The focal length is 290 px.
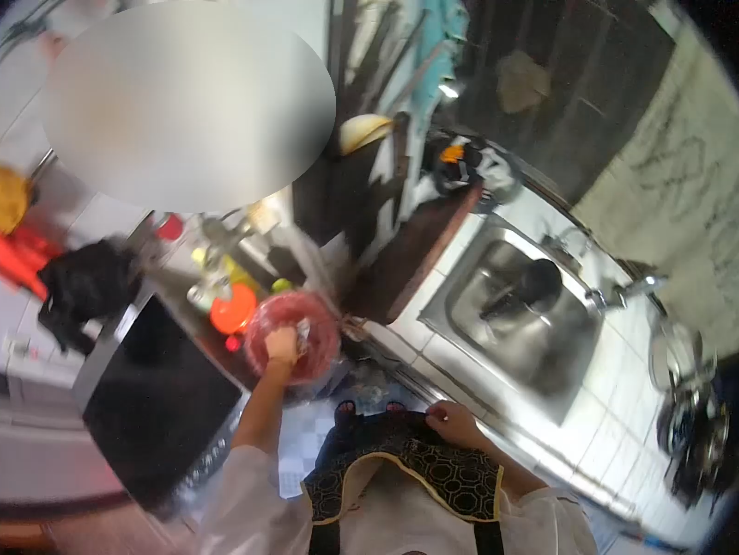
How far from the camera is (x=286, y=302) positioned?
676 millimetres

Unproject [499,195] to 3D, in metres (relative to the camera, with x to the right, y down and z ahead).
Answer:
(0.368, -0.229, 0.716)

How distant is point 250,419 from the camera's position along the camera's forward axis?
0.391 m

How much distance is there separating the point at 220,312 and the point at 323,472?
0.519 meters

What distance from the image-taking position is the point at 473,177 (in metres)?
0.720

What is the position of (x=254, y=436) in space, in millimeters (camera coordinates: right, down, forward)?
(-176, 249, 367)

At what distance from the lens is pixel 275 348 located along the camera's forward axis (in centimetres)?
56.5

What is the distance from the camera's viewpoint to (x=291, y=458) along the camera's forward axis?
1.177m

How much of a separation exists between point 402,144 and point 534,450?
0.762 m

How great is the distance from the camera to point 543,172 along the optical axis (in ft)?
2.521

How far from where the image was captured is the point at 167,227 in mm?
718

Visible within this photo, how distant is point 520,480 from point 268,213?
54.3 cm

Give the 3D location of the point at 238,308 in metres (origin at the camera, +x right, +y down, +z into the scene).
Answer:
(-0.339, 0.080, 0.680)

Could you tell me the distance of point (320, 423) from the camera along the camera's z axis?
1.248 metres

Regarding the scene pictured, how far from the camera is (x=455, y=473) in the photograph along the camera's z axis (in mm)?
282
